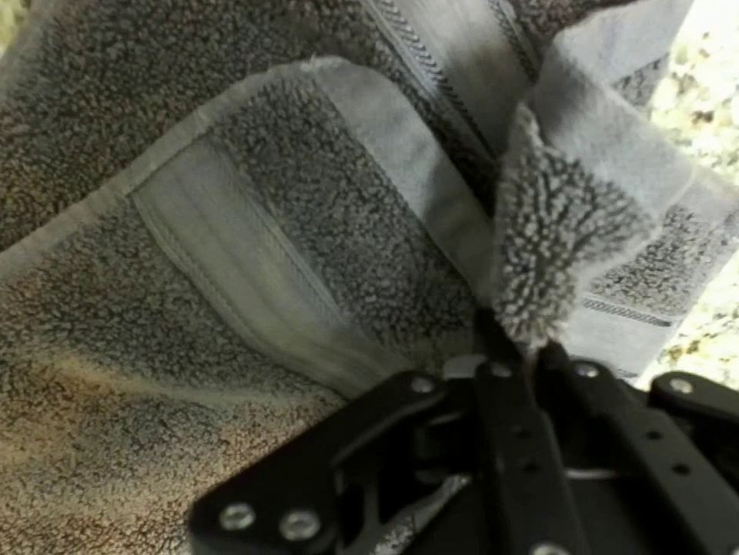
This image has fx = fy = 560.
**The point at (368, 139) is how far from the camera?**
around 17.1 cm

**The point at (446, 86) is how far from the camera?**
around 17.0 cm

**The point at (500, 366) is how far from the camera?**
around 12.7 cm

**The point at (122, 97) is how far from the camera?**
around 17.8 cm

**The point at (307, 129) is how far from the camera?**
around 17.2 cm

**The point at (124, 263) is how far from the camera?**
around 19.8 cm

